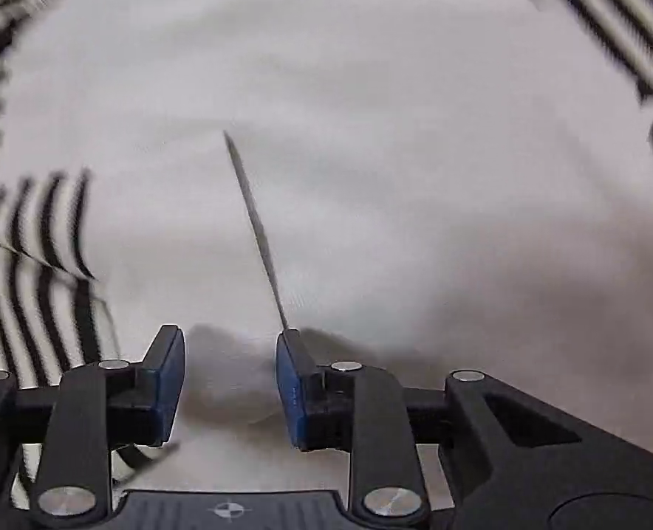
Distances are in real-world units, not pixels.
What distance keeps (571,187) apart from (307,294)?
9.1 cm

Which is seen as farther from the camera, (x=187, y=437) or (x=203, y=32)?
(x=203, y=32)

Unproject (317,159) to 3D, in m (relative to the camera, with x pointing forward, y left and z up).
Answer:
(0.185, 0.003, 0.035)

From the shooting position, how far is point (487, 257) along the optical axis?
0.17 m

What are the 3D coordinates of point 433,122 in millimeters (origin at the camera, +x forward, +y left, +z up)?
(183, -37, 47)

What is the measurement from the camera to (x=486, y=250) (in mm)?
168

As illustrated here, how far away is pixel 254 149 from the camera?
0.19 m

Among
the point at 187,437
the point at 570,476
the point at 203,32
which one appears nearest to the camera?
the point at 570,476

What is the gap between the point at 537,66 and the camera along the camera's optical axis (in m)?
0.18

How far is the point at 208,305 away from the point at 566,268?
0.376 ft

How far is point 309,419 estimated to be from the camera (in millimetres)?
98

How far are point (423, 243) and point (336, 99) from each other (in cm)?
6.1

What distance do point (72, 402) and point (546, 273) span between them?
13.7 centimetres

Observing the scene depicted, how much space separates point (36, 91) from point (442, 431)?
22.2 centimetres

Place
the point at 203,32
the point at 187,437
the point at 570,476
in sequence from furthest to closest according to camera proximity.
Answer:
the point at 203,32 → the point at 187,437 → the point at 570,476

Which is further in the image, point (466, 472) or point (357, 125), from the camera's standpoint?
point (357, 125)

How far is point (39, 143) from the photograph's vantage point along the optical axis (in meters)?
0.21

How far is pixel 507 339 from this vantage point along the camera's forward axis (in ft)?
0.53

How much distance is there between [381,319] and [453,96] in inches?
3.15

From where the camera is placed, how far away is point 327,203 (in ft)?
0.59

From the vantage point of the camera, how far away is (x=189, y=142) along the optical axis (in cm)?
19.4

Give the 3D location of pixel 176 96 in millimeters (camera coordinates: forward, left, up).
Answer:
(201, 57, 64)
